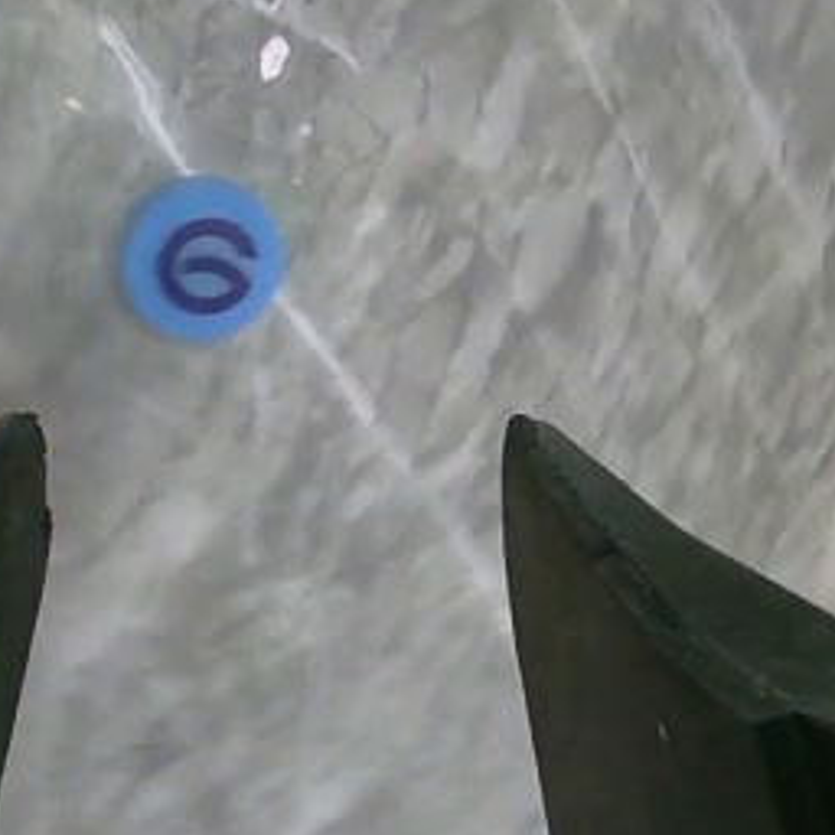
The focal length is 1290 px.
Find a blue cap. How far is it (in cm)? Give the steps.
Pixel: (207, 262)
Edges: (122, 259), (285, 259)
Size in the image = 285 − 122 = 163 px
Real size ≈ 3.2 cm
Distance = focal length × real size / size in the image = 1290 × 3.2 / 163 = 25.3 cm
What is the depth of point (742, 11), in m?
0.262
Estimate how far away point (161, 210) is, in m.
0.246
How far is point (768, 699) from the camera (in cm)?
6.9
